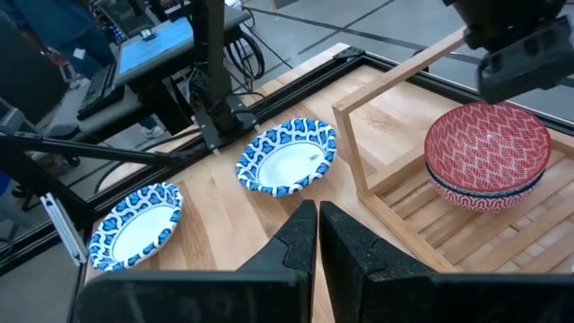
Input: Estimate how far the spot at pixel x=554, y=102 lies from the spot at pixel x=472, y=173 in the physical scene.
Output: 163 centimeters.
Input: Which of these is closer to the viewer: the spot at pixel x=554, y=102 or the spot at pixel x=303, y=32?
Output: The spot at pixel x=554, y=102.
Input: Tell me the distance between the camera and the spot at pixel x=208, y=205.
Output: 55 centimeters.
Input: Guess how far the spot at pixel x=79, y=149 is from the lens.
Output: 56 centimeters.
Input: Which is nearer to us in this shot, the spot at pixel x=508, y=277 or the spot at pixel x=510, y=252?
Output: The spot at pixel x=508, y=277.
